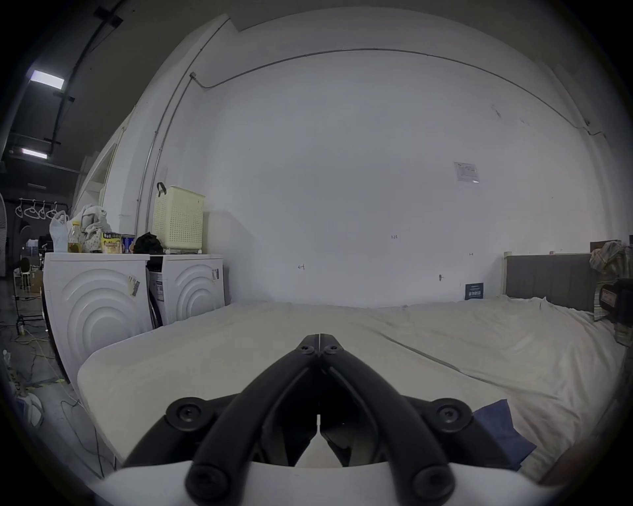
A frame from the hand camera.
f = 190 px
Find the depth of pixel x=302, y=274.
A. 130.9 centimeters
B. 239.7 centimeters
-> A
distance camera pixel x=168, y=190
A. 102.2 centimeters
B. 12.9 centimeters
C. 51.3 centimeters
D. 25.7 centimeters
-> A
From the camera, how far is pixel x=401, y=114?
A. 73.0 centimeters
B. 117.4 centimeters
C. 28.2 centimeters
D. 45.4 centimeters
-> B
